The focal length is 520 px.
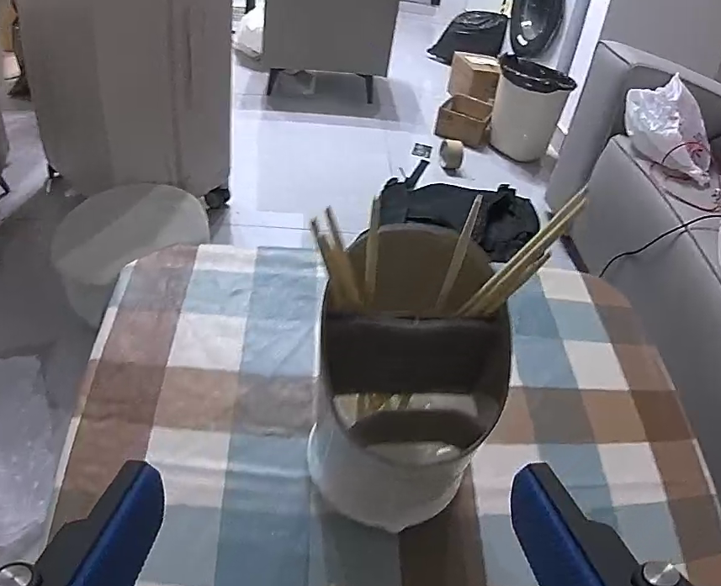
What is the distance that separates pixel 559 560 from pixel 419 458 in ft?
0.69

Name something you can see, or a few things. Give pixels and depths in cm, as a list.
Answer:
- bin (530, 102): 141.9 cm
- checked tablecloth (208, 522): 32.8 cm
- white utensil holder (395, 435): 28.6 cm
- round stool (133, 245): 77.5 cm
- suitcase (133, 35): 74.1 cm

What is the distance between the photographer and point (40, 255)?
982mm

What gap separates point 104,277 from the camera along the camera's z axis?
715mm

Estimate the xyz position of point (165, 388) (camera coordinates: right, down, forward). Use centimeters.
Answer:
(-16.1, 7.7, 40.4)

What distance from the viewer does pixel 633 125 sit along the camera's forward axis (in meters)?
0.93

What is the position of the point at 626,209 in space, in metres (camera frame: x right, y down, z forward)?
(0.539, -0.177, 0.949)

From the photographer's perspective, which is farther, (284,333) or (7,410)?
(7,410)

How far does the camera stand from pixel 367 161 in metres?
1.43

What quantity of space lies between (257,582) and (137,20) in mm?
836

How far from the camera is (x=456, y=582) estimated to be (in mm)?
320

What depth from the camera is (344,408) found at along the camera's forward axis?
306 millimetres

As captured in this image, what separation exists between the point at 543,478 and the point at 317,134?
1.51m

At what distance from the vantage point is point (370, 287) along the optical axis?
0.976 feet

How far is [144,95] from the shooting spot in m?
0.83

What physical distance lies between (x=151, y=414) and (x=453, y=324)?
0.25 metres

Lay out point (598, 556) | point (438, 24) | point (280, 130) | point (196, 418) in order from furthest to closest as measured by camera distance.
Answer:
point (438, 24) → point (280, 130) → point (196, 418) → point (598, 556)

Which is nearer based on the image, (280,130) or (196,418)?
(196,418)
